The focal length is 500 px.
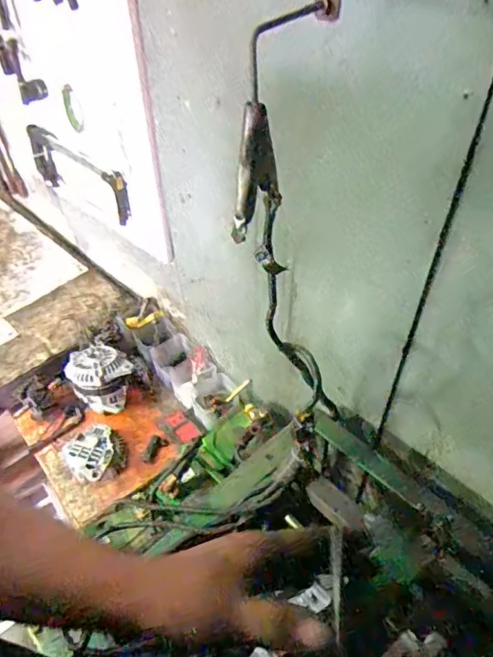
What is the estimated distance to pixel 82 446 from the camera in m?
1.118

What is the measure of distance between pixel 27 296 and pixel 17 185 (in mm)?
322

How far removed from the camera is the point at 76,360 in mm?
1222

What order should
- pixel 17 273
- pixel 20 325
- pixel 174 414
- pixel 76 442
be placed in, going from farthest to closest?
1. pixel 17 273
2. pixel 20 325
3. pixel 174 414
4. pixel 76 442

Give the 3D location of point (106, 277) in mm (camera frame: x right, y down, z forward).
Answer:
(-435, -157, 1530)

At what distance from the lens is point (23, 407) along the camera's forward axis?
121.1 centimetres

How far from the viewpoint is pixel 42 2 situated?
906mm

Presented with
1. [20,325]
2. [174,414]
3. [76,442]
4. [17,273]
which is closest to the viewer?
[76,442]

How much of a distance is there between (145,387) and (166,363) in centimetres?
11.5

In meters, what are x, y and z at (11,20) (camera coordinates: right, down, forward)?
(-0.459, -0.596, 0.990)

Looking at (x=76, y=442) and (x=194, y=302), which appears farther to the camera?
(x=194, y=302)

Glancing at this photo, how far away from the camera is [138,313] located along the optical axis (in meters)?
1.363

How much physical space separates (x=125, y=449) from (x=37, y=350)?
36.0 cm

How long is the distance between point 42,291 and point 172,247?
0.554m

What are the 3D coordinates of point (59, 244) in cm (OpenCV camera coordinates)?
(-63.0, -28.0, 166.2)

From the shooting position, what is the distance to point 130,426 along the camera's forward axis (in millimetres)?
1241

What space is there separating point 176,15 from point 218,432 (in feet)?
2.537

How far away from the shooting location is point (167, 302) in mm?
1342

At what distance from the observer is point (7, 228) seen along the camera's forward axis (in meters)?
1.738

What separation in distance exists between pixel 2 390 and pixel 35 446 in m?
0.160

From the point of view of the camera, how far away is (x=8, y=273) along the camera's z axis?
1.529 meters

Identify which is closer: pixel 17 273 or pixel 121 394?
pixel 121 394

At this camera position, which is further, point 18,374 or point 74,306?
point 74,306
